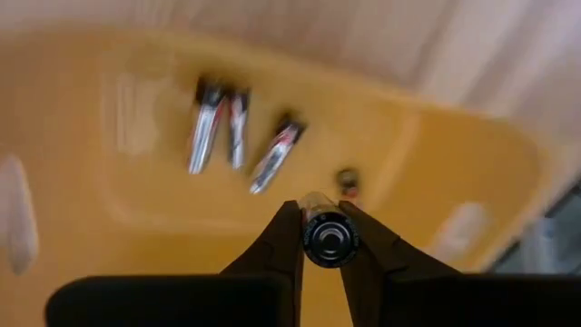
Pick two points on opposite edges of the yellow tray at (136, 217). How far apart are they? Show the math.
True span ≈ 37.3 cm
Edge pixels: (28, 178), (542, 169)
Apparent span = √((542 − 28)² + (178 − 169)²) = 514 px
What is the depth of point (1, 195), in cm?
15.6
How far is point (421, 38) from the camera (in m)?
0.16
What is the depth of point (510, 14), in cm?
16.8
